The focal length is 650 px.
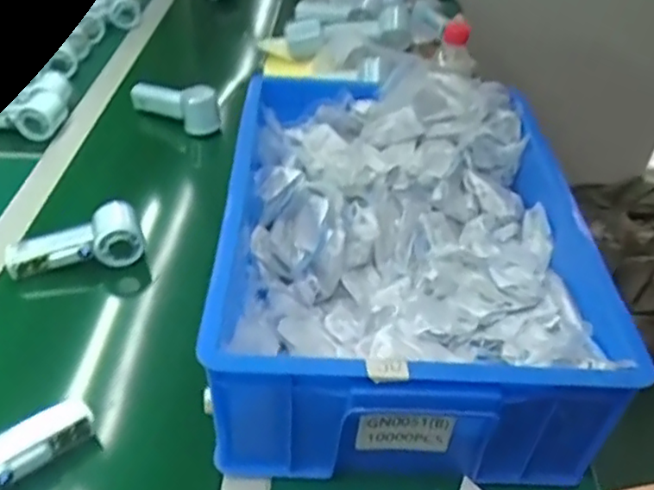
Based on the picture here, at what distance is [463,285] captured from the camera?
0.618m

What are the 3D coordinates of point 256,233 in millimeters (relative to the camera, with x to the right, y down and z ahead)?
(-73, -12, 674)

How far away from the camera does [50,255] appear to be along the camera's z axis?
74.4 cm

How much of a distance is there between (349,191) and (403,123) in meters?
0.112

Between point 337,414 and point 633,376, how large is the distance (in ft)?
0.743

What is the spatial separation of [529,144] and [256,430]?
0.428m

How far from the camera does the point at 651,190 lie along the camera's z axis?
7.004ft

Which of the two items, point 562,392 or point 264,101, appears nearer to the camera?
point 562,392

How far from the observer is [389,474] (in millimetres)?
571

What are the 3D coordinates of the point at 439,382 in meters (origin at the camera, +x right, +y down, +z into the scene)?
(0.082, 0.100, 0.470)

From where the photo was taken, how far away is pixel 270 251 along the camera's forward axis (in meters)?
0.671

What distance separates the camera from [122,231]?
0.746 m

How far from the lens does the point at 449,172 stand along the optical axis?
0.698 meters

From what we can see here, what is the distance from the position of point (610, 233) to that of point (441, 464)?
1320 millimetres

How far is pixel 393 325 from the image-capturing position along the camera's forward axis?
0.608m

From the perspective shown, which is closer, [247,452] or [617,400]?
[617,400]

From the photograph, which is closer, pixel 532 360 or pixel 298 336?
pixel 532 360

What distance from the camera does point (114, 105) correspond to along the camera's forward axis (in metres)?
1.046

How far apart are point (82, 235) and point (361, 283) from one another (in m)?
0.335

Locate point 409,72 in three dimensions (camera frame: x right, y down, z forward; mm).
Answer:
(99, -208, 779)

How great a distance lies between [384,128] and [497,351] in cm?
28.9

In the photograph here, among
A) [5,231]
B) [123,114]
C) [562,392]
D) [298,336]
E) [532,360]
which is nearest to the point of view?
[562,392]

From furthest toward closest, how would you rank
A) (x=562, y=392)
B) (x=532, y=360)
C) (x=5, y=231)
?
1. (x=5, y=231)
2. (x=532, y=360)
3. (x=562, y=392)
